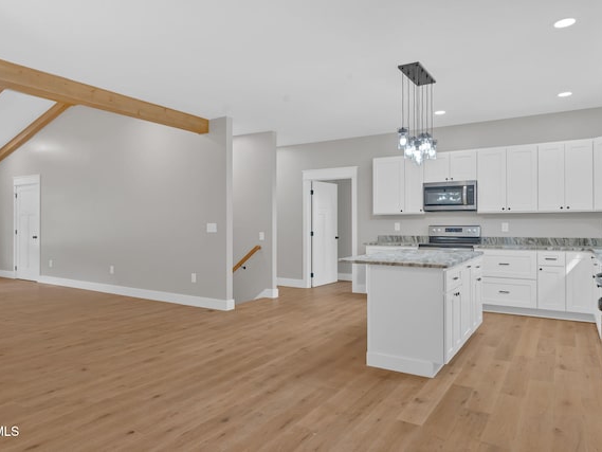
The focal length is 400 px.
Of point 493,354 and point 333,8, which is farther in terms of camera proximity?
point 493,354

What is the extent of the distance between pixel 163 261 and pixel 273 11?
4.51 meters

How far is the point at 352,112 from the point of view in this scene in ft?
18.2

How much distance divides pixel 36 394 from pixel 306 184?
18.1 ft

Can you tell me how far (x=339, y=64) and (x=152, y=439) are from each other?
3.40m

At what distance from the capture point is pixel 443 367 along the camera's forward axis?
10.9 ft

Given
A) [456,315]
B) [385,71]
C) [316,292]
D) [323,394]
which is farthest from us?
[316,292]

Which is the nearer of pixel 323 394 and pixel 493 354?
pixel 323 394

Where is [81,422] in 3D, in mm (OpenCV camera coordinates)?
(-1320, 1186, 2422)

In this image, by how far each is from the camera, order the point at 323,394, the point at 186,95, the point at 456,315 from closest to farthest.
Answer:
the point at 323,394 < the point at 456,315 < the point at 186,95

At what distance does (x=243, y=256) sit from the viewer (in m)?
7.02

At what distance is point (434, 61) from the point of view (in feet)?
12.4

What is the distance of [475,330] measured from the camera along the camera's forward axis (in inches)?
170

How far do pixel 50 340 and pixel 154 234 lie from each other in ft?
8.19

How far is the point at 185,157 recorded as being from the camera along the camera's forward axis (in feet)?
20.1

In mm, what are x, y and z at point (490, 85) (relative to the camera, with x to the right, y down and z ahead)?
(2080, -1546, 4408)

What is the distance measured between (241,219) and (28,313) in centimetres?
337

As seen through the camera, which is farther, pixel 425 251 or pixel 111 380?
pixel 425 251

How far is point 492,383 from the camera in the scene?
299cm

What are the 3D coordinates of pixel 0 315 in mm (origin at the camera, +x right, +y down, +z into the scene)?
(-4003, 1198, 5353)

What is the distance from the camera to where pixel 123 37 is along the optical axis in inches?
130

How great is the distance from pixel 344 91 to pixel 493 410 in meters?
3.52

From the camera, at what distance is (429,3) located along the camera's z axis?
9.19 feet
